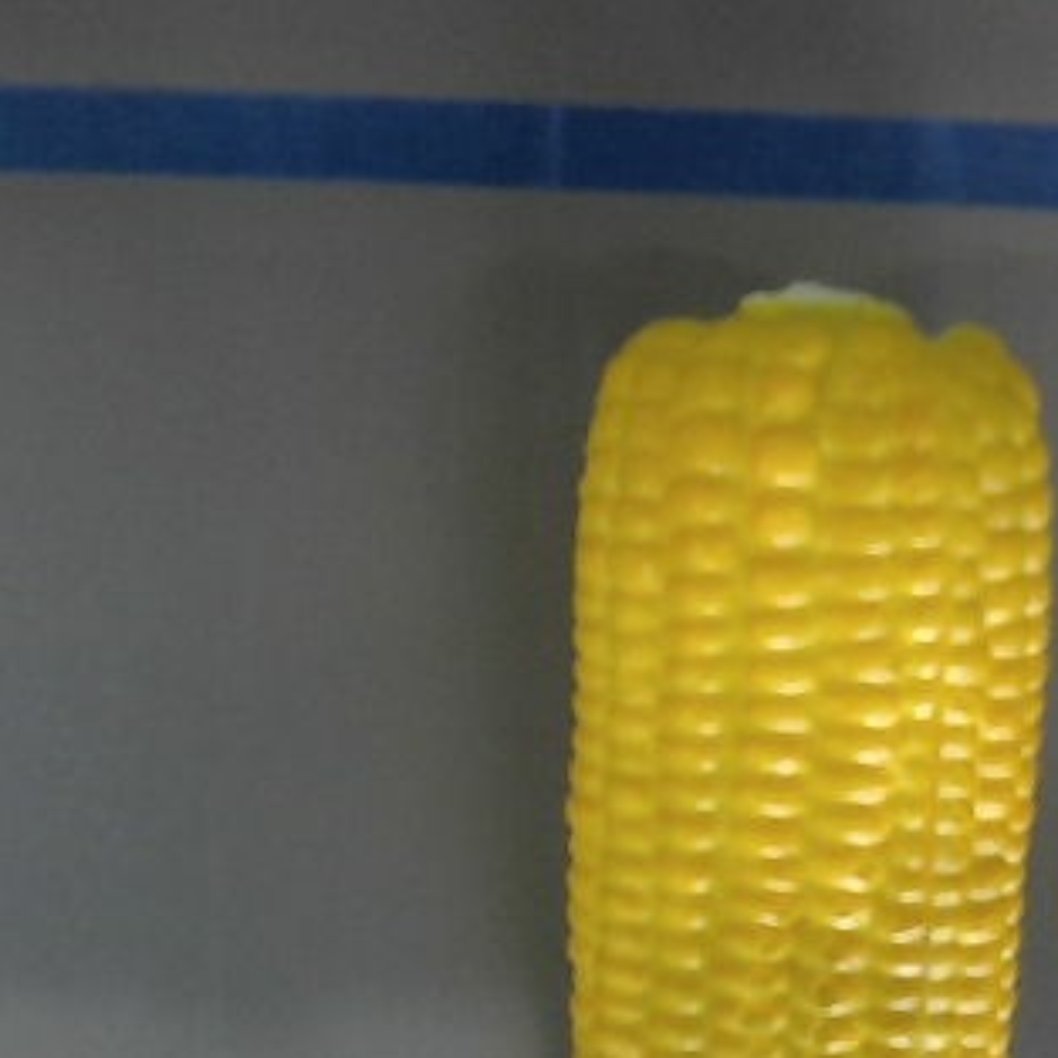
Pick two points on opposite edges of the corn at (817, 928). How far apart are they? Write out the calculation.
True span ≈ 4.7 cm
Edges: (568, 920), (1014, 936)
Apparent span = √((1014 - 568)² + (936 - 920)²) = 446 px
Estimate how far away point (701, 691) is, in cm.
15.1
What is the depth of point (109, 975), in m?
0.20
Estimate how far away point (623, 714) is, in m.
0.16
